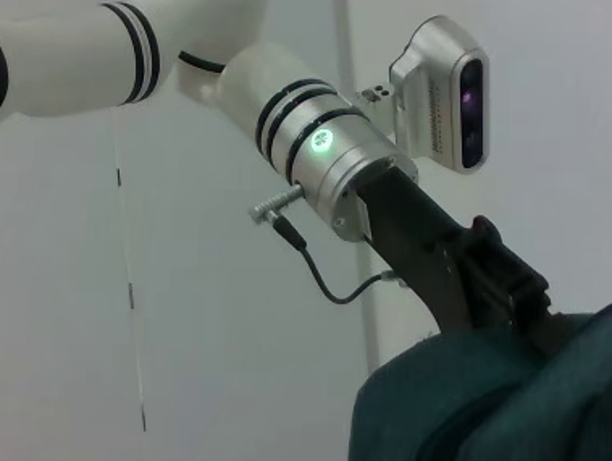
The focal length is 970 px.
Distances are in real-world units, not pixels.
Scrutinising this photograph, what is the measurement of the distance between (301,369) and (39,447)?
0.432 metres

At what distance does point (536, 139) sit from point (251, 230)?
2.154 feet

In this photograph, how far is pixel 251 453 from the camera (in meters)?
1.570

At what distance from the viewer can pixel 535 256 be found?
1.042 meters

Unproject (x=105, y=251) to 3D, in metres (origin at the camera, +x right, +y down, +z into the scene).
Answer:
(-0.320, 0.034, 1.555)

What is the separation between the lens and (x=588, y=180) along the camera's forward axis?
37.15 inches

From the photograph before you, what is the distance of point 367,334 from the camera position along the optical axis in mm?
1596

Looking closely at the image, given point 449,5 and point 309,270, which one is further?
point 309,270

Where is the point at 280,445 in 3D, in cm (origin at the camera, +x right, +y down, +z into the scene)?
(-4.2, 35.0, 157.6)

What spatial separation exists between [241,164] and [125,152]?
0.186 meters

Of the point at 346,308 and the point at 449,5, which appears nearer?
the point at 449,5

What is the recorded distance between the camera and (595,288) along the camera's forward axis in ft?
3.120

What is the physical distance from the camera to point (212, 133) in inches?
62.22

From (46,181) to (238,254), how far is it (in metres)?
0.324

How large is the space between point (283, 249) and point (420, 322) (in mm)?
300

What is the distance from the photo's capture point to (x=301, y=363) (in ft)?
5.203

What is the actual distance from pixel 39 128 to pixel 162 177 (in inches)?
8.06

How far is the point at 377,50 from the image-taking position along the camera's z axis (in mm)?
1464

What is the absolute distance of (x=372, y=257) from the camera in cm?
158.7

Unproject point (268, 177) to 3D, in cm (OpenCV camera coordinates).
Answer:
(-6.0, -8.7, 158.8)

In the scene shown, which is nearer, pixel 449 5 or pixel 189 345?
pixel 449 5
